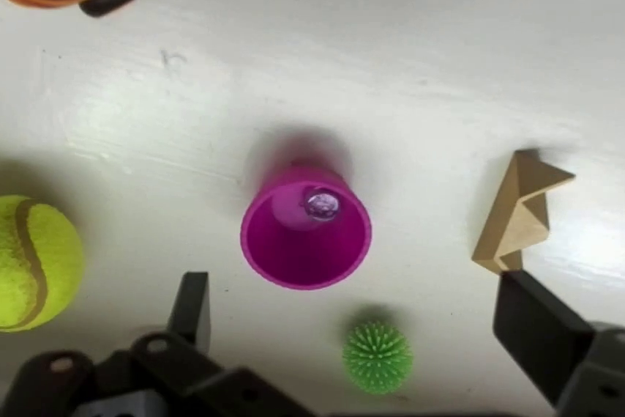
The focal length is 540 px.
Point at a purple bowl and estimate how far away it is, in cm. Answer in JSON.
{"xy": [305, 232], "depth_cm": 27.4}
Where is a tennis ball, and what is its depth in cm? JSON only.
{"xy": [9, 249], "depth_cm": 23.1}
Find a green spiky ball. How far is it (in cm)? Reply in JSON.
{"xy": [377, 352], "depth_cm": 29.2}
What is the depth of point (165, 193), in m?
0.271
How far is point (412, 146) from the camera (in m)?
0.254
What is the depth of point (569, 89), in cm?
23.6
